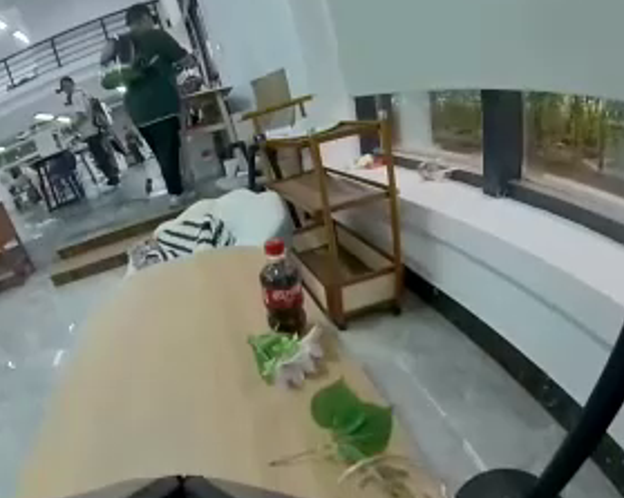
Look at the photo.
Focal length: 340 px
Q1. camera to the cola bottle located at x=280, y=293 distance pls
A1. 0.47 m

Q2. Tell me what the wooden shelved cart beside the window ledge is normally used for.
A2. It is normally used for holding or storing things on its shelves.

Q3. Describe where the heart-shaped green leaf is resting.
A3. The leaf is lying on the light wooden table.

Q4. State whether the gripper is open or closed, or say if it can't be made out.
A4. Can't be made out

Q5. Can you tell how far the spot at x=133, y=327 is from the camera?
A5. 0.58 m

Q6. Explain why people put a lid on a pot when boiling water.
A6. A lid keeps the heat in, so the water boils faster.

